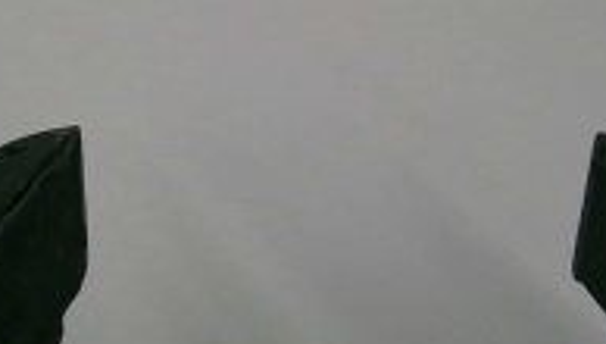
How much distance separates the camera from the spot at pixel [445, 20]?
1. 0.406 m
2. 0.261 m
2.
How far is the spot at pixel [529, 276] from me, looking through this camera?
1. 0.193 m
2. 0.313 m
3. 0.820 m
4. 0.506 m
1.
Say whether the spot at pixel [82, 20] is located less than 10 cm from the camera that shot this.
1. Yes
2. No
2.
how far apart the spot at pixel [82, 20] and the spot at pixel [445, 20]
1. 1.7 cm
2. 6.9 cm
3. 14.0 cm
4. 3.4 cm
3.
